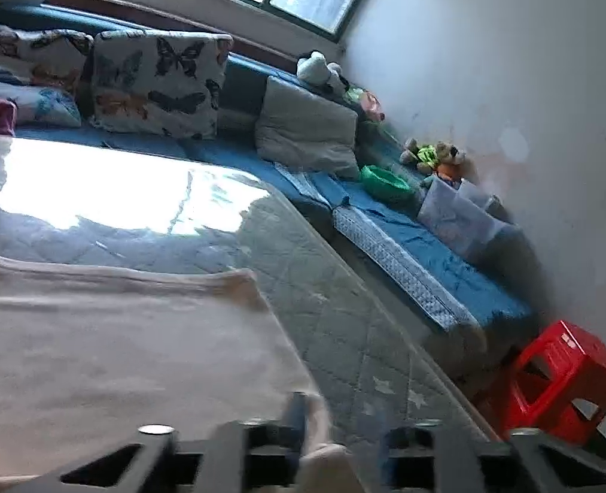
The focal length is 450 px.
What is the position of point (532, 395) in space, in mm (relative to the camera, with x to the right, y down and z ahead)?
(814, 515, 1363)

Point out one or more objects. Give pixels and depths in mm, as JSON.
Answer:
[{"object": "red stool", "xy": [559, 390], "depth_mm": 1174}]

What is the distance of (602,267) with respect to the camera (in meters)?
1.61

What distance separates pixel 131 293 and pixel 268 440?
26.6 centimetres

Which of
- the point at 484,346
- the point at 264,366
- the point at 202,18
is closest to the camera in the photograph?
the point at 264,366

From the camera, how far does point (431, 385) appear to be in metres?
0.40

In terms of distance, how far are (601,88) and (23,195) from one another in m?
2.19

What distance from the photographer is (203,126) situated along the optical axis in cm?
189.1

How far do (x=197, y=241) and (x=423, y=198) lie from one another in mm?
1845

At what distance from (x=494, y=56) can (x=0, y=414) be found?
8.252ft

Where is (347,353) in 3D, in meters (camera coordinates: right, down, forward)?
(0.040, 0.097, 0.395)

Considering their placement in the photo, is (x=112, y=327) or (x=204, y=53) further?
(x=204, y=53)

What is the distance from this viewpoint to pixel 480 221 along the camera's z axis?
6.133 feet

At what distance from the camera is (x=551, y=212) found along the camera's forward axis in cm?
182.3

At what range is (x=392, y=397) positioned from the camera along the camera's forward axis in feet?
1.19

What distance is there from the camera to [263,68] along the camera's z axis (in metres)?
2.17

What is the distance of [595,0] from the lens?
161.9 centimetres

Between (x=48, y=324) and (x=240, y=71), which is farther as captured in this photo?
(x=240, y=71)
